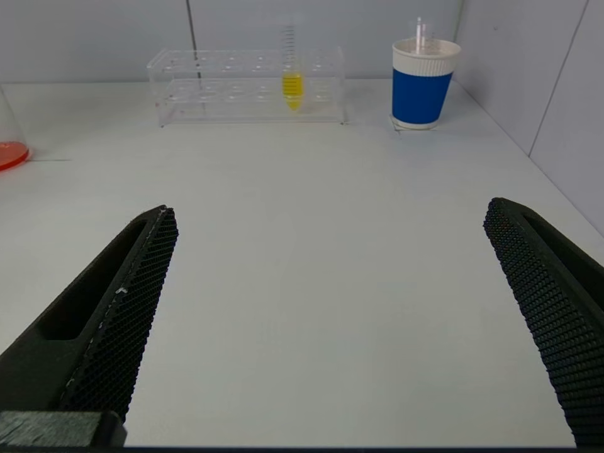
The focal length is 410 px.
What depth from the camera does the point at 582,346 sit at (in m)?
0.081

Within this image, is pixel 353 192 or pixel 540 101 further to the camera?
pixel 540 101

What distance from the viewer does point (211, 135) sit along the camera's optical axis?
498 millimetres

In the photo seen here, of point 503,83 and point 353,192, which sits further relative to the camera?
point 503,83

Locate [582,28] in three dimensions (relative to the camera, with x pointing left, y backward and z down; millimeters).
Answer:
(-245, -359, -173)

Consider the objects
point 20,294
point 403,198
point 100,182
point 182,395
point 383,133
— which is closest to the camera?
point 182,395

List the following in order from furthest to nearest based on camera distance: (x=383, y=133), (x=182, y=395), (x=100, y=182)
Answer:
(x=383, y=133) > (x=100, y=182) > (x=182, y=395)

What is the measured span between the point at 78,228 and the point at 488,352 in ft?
1.091

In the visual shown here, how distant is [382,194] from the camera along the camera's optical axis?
1.281ft

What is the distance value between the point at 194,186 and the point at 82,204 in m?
0.104

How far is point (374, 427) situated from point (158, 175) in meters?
0.321

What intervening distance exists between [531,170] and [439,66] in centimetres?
14.9

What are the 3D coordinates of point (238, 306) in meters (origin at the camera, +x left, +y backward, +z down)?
(0.044, -0.281, 0.055)

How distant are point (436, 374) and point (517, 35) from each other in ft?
1.361

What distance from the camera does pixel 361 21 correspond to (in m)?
0.619

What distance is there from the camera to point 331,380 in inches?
9.26

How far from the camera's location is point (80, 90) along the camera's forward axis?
632mm

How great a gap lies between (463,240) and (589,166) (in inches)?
5.23

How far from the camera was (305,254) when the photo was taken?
1.059 ft

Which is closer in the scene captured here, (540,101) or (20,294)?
(20,294)

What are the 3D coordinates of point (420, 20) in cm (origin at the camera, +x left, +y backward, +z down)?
(-16.4, -56.9, -28.5)

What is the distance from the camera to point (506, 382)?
0.765 feet

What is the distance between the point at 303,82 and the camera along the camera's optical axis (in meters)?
0.509
